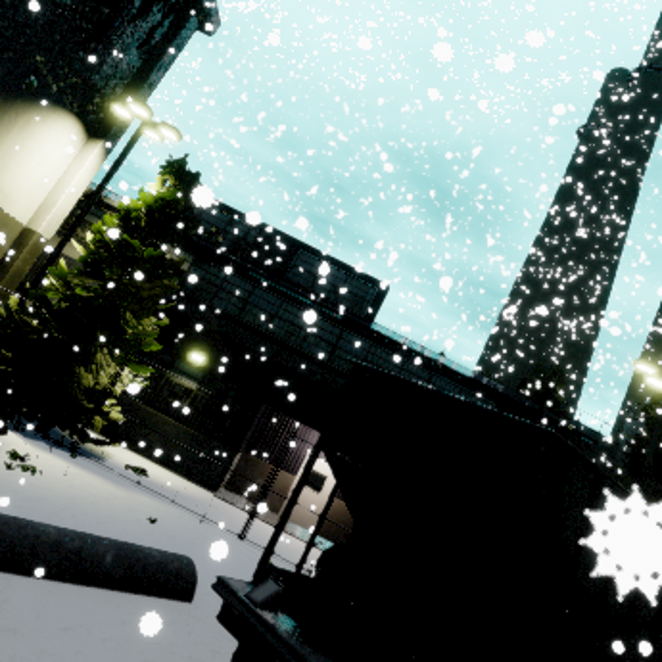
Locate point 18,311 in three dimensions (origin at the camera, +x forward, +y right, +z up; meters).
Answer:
(19.24, -9.26, 0.77)

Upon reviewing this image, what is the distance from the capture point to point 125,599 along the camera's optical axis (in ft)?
34.8

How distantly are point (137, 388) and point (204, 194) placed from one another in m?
4.37

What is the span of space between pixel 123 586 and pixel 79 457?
28.2ft

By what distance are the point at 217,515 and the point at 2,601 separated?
1173 cm

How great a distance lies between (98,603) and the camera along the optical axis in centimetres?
999

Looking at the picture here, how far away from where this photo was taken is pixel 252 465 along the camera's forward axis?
2555 cm

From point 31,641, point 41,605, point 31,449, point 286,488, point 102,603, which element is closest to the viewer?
point 31,641

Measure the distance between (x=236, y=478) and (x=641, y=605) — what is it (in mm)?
18652

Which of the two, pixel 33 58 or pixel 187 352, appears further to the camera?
pixel 187 352

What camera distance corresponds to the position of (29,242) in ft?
68.2

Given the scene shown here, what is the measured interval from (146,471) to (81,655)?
1209cm

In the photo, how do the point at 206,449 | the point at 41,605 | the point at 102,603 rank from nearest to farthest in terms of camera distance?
the point at 41,605
the point at 102,603
the point at 206,449

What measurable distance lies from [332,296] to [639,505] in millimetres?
27077

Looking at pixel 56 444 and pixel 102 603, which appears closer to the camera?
pixel 102 603

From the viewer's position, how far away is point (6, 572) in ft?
31.0

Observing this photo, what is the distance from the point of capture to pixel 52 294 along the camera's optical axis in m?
20.2

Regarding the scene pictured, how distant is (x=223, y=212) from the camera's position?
2796 cm

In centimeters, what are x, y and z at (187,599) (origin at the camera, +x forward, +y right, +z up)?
(1175, -242, -447)

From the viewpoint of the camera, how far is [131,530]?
14.3m

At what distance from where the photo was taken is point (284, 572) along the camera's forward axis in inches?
327

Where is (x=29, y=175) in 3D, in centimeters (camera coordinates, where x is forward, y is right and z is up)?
(1952, -943, 504)
